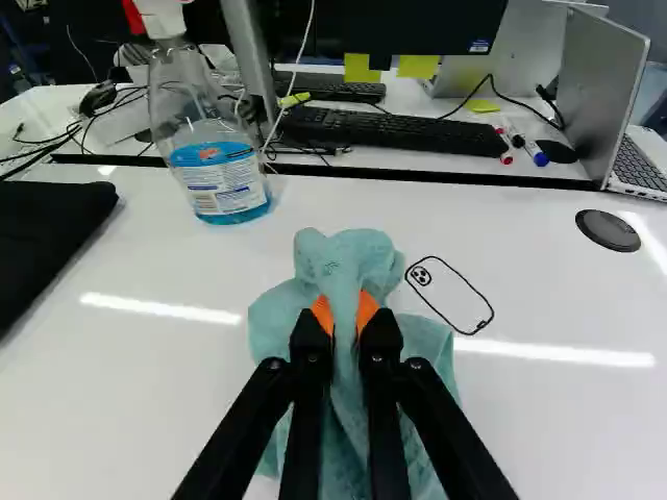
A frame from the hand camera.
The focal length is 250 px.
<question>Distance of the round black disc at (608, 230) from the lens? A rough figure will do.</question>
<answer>Roughly 36 cm.</answer>
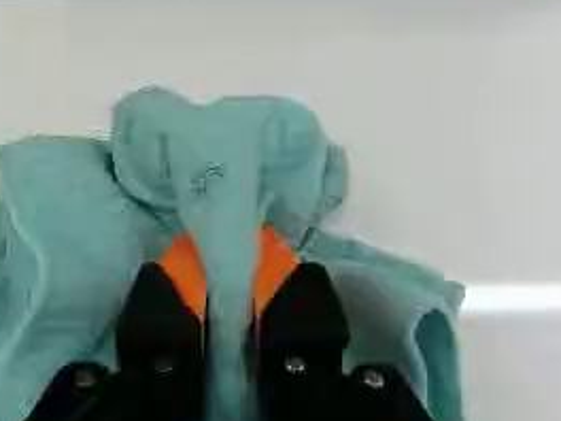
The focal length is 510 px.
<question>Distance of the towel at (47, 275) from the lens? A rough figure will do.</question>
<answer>Roughly 15 cm.</answer>
